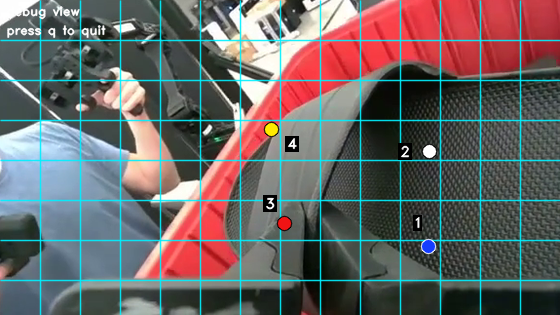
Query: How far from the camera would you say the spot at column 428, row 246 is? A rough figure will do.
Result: 13 cm.
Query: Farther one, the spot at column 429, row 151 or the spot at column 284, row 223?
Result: The spot at column 429, row 151.
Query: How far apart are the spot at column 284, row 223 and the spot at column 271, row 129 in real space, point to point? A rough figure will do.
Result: 29 cm.
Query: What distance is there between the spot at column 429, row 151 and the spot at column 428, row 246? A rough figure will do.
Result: 4 cm.
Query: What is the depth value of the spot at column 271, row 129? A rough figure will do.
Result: 37 cm.
